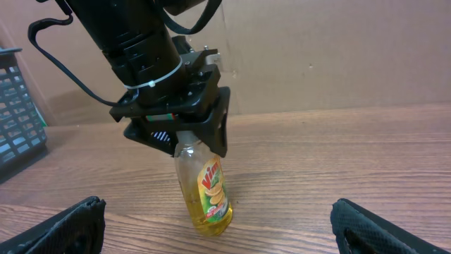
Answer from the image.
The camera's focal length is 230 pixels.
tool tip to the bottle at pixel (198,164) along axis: 14.1 cm
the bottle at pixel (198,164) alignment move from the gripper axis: 2.9 cm to the left / 7.3 cm down
